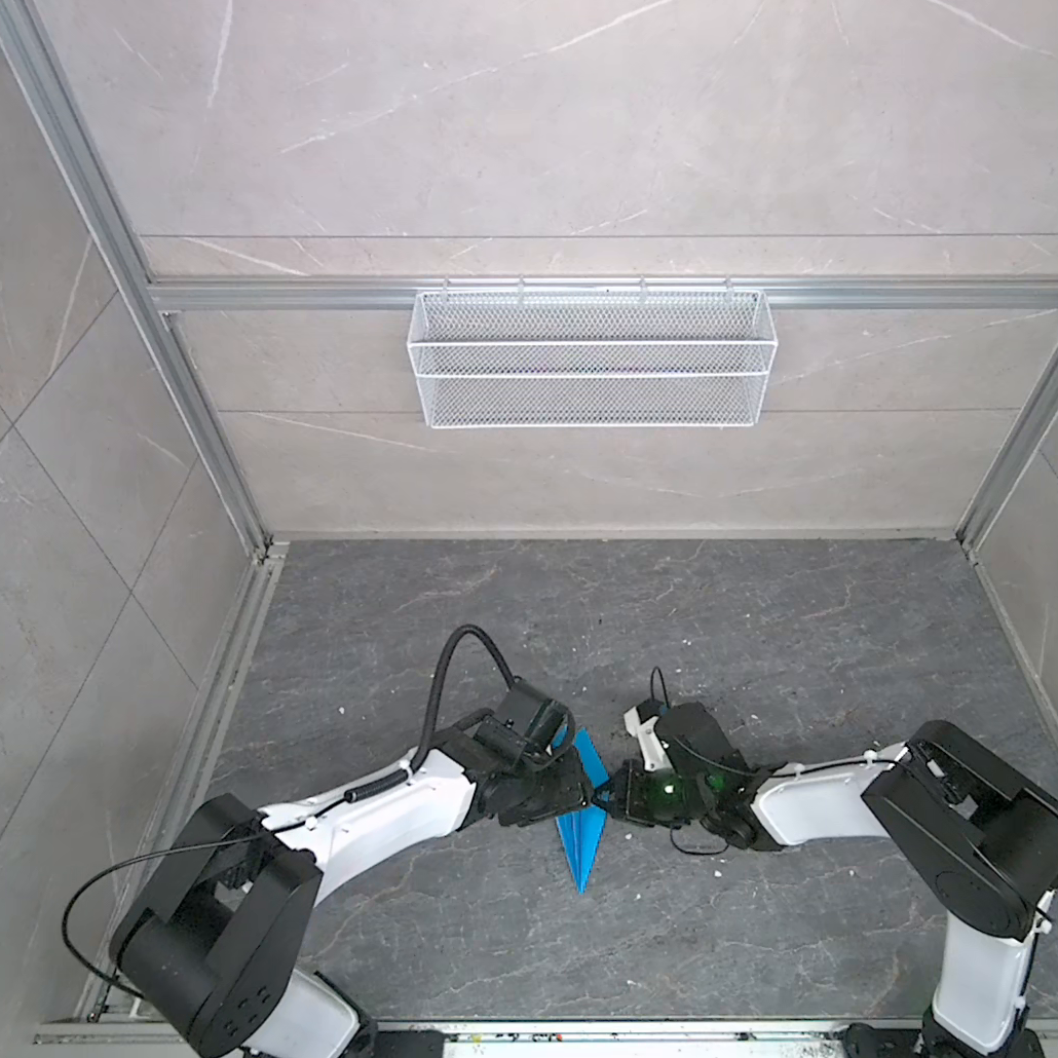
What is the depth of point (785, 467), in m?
1.179
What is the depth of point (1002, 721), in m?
1.021
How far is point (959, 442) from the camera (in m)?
1.143
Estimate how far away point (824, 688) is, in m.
1.050
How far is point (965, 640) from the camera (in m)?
1.114
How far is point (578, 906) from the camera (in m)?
0.856
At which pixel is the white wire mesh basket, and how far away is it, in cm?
(513, 369), 103.0 cm
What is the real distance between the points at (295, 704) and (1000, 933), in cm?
86.8
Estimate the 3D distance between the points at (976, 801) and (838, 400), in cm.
68.3
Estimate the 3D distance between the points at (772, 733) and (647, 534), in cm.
41.7
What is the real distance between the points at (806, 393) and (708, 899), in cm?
69.3
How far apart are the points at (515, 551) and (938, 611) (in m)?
0.666
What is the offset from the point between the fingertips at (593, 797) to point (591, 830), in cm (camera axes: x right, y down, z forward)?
-0.3, 3.3, -2.6
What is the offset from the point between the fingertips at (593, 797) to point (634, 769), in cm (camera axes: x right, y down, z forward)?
4.5, -5.3, -8.4
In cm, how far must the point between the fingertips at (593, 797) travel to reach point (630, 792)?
11.1
